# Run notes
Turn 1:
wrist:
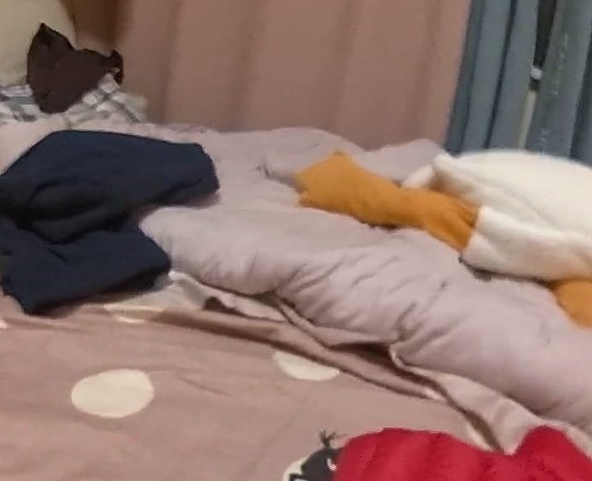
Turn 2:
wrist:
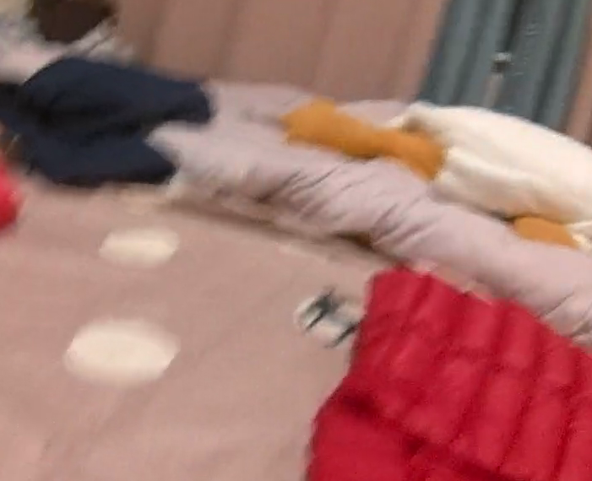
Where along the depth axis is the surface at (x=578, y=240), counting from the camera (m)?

0.741 metres

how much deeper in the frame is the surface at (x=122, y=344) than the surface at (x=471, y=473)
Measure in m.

0.072 metres

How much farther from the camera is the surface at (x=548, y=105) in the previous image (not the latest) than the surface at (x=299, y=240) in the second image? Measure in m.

0.571 metres

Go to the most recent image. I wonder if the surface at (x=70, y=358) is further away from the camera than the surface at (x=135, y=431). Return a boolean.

True

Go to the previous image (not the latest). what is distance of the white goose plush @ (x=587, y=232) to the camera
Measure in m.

0.627 metres

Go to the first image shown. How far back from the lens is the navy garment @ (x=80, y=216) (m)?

0.620 metres

